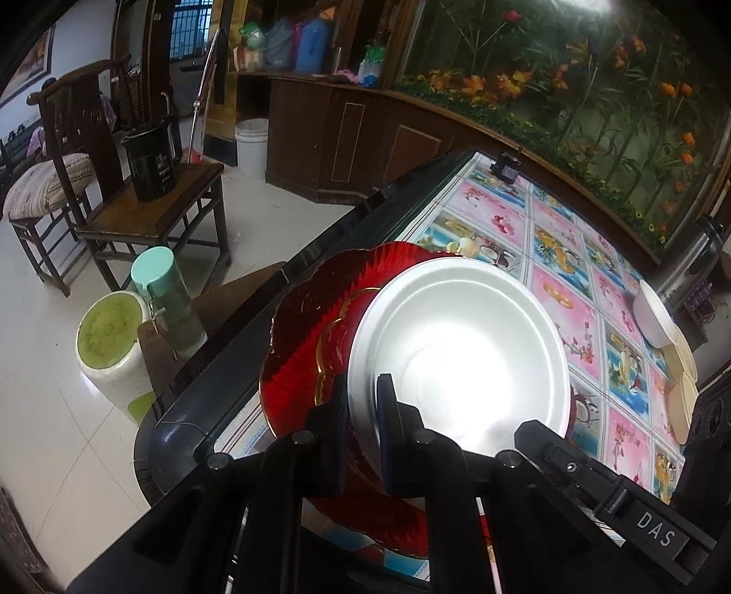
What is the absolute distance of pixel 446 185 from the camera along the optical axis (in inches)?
15.35

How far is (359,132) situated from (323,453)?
1478 mm

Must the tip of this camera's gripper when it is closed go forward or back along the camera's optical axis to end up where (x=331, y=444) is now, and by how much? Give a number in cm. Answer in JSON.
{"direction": "back", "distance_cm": 5.5}

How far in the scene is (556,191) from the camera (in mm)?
975

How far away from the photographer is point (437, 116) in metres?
1.034

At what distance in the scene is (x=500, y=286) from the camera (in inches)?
5.74

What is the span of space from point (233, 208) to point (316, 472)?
1585 millimetres

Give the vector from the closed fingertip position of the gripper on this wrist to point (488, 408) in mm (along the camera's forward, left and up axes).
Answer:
(13, -73, -22)

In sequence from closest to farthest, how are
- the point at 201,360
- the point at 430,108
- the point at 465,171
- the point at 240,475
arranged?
the point at 240,475 < the point at 201,360 < the point at 465,171 < the point at 430,108

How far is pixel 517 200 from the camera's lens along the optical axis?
444mm

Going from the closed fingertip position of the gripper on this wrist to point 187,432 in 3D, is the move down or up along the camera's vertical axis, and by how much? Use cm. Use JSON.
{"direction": "down", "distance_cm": 3.6}

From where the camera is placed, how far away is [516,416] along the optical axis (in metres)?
0.138

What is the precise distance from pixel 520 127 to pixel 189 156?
82.78 inches

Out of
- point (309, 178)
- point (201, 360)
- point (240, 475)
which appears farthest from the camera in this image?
point (309, 178)

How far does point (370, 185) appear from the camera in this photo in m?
1.461

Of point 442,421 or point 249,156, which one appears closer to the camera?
point 442,421

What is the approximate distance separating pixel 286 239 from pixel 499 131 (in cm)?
113.3

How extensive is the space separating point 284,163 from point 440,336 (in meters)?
1.595

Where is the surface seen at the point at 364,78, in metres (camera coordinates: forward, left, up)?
(1.002, -0.010, 1.096)

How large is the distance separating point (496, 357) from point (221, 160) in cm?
213.5

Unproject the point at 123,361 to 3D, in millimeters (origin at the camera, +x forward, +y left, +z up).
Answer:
(440, 516, -111)

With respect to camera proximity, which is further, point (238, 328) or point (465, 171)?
point (465, 171)

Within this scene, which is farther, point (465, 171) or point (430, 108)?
point (430, 108)

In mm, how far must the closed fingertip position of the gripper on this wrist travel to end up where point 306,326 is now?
55

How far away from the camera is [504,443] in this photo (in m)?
0.130

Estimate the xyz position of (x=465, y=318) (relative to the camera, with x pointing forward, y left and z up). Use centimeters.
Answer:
(15.1, -5.8, -0.5)

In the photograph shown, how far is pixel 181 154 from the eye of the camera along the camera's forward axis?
674 mm
